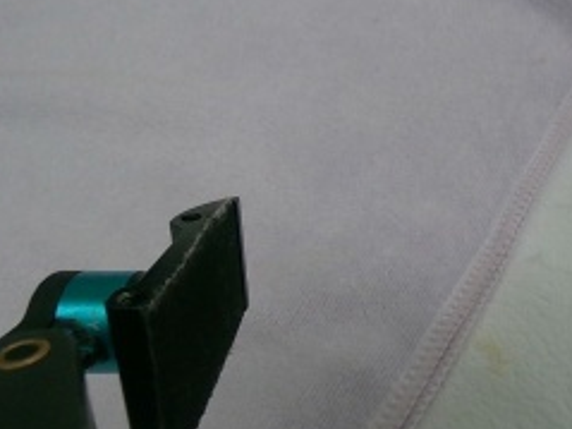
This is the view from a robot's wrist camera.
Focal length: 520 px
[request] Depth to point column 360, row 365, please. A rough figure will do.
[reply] 5 inches
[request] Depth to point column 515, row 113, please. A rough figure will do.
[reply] 7 inches
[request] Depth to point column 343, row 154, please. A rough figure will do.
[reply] 7 inches
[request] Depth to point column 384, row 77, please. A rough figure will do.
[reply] 8 inches
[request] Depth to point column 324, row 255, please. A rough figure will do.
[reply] 6 inches
